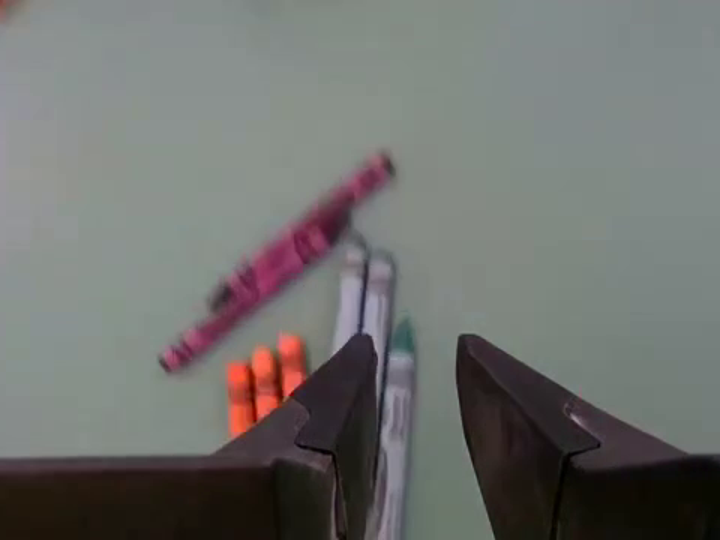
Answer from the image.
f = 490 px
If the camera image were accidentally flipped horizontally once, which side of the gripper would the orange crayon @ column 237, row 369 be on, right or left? right
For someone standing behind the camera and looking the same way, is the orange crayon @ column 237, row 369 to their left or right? left
